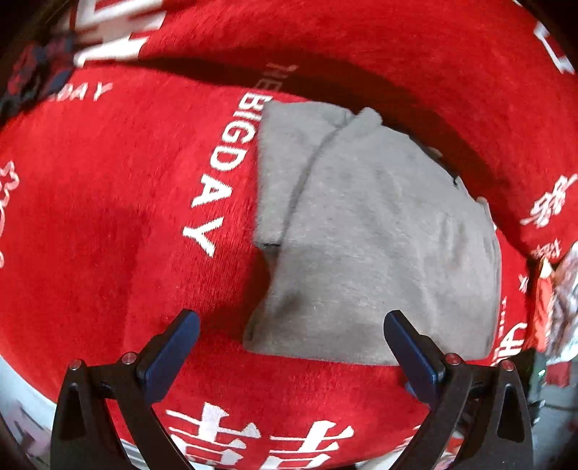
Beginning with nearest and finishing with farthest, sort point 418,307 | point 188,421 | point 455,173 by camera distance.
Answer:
point 188,421 < point 418,307 < point 455,173

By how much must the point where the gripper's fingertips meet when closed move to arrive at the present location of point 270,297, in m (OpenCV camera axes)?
(-0.012, 0.002, 0.019)

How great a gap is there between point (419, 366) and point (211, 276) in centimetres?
14.7

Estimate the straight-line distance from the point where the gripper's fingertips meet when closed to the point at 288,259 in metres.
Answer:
0.034

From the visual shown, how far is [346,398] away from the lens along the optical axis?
0.154 m

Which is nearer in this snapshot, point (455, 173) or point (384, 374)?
point (384, 374)

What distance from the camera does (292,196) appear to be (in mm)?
167

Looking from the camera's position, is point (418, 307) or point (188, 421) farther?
point (418, 307)

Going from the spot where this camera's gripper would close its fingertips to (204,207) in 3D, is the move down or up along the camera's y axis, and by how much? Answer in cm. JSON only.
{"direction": "up", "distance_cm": 6.4}

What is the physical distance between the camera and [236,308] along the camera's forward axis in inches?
6.32

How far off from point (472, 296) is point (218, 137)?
0.343 m

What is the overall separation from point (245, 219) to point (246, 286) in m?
0.053

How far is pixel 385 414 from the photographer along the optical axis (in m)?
0.158

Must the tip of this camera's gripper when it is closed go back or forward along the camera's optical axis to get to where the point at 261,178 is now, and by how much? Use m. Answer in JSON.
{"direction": "forward", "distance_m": 0.036}

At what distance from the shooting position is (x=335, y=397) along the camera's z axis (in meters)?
0.153

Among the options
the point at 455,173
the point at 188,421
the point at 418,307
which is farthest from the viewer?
the point at 455,173

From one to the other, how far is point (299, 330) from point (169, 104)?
0.835ft

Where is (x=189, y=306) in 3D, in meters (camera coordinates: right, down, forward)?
(-0.075, 0.047, 0.152)

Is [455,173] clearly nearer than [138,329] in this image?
No

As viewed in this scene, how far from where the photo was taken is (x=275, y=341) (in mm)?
143

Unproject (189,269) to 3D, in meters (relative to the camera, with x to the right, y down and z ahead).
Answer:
(-0.075, 0.019, 0.158)

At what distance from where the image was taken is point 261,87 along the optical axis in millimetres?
222

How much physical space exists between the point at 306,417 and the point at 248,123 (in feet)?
0.886

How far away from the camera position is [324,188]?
6.88 inches

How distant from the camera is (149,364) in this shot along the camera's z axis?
0.197 feet

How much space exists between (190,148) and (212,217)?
76 mm

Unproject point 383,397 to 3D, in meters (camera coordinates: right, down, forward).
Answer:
(0.091, 0.146, 0.162)
